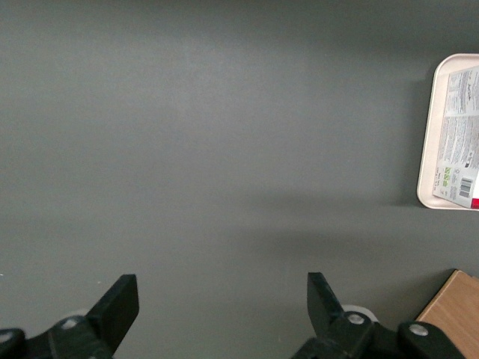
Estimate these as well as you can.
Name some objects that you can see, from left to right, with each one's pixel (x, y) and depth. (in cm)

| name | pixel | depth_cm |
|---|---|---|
| brown wooden board | [454, 310] | 51.6 |
| white plastic tray | [456, 62] | 48.8 |

